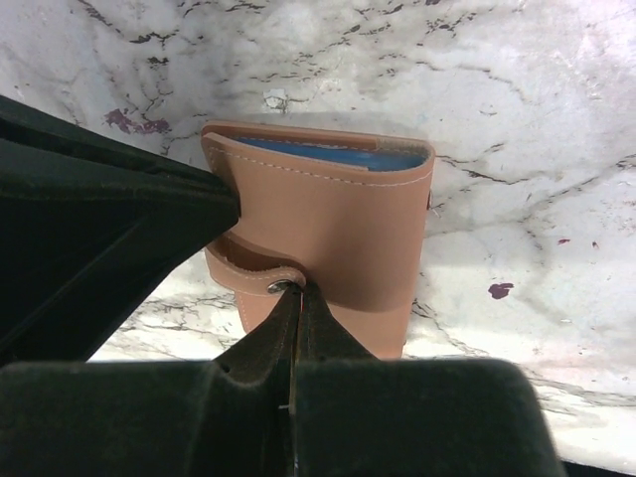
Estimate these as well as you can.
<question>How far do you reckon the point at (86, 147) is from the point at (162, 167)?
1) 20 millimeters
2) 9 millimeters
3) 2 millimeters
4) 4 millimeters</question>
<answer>1)</answer>
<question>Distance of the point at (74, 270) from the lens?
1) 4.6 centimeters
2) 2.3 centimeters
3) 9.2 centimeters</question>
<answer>3)</answer>
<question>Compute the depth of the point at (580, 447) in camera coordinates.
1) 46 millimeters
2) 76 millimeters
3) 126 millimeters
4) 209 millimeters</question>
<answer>4)</answer>
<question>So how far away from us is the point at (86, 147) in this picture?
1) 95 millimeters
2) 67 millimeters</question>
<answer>1)</answer>
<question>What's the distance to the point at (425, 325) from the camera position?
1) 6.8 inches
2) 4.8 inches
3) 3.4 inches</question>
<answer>1)</answer>
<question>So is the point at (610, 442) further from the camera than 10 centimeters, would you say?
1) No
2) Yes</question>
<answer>2)</answer>
